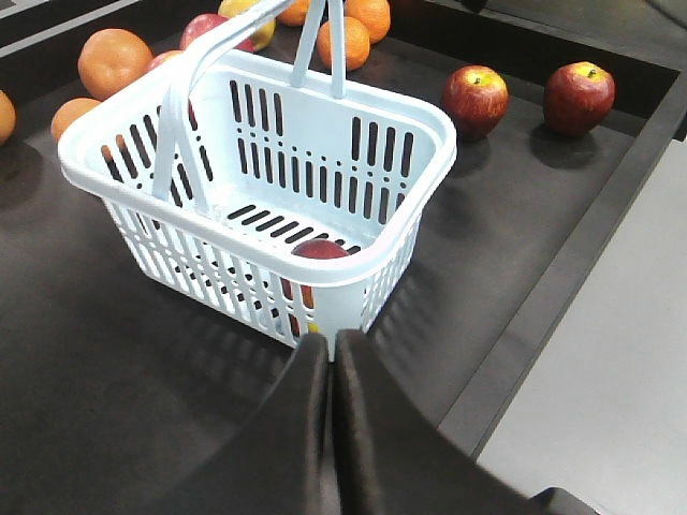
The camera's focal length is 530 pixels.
the basket at pixel (215,231) depth value: 32.7 centimeters
the spot at (116,197) depth value: 36.1 centimeters
the apple at pixel (320,249) depth value: 41.3 centimeters
the spot at (306,243) depth value: 42.3 centimeters
